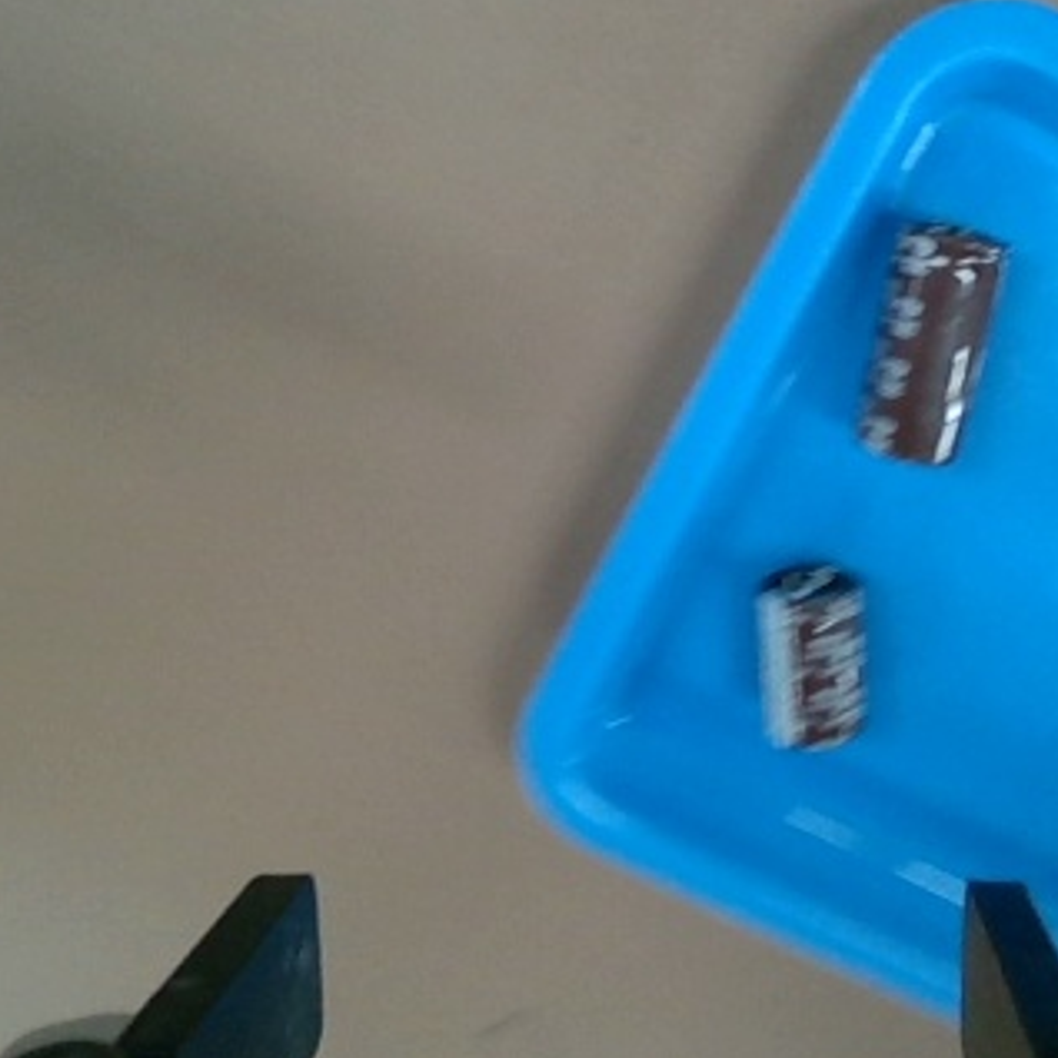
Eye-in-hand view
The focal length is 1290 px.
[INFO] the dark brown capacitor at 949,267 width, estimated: 28 mm
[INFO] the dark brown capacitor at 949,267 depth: 329 mm
